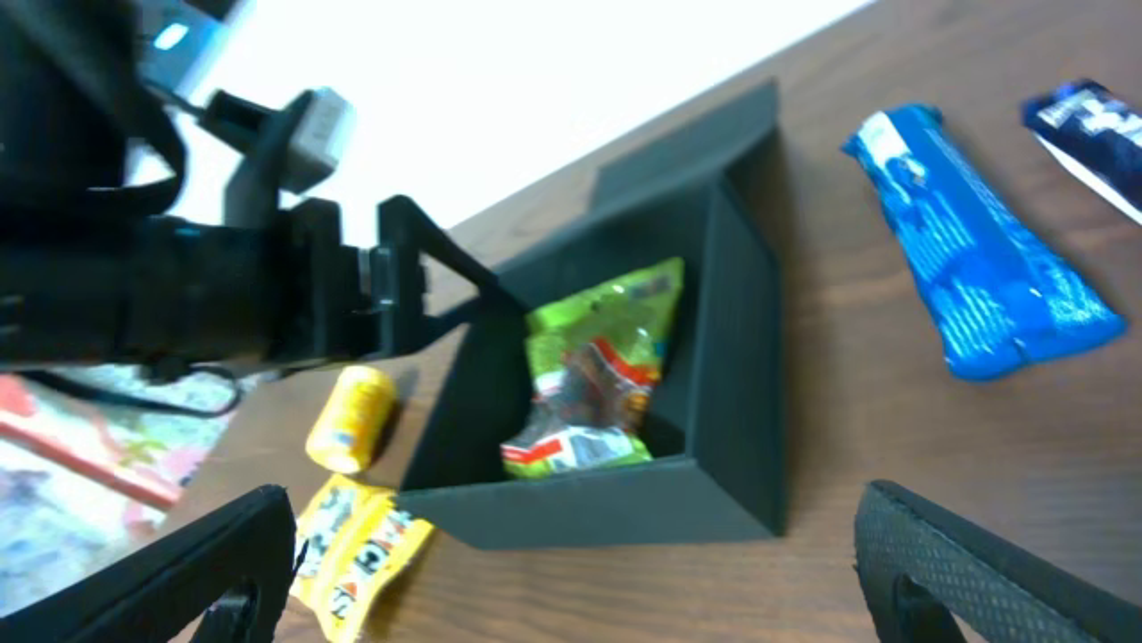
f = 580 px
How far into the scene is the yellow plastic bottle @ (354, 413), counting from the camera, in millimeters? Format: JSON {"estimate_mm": 534}
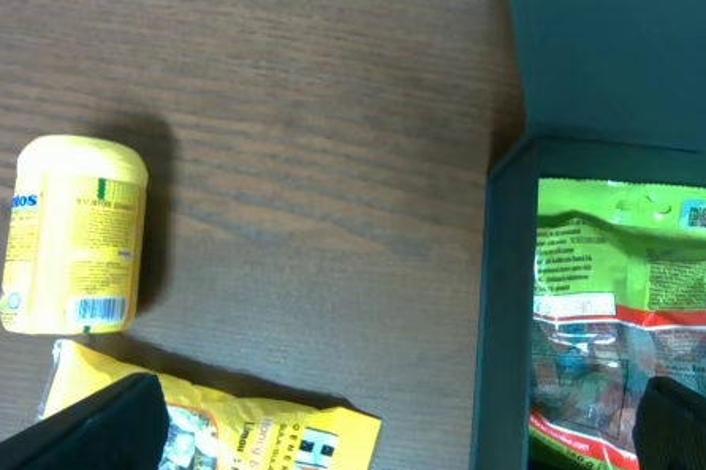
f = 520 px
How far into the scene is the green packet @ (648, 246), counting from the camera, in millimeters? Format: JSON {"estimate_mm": 263}
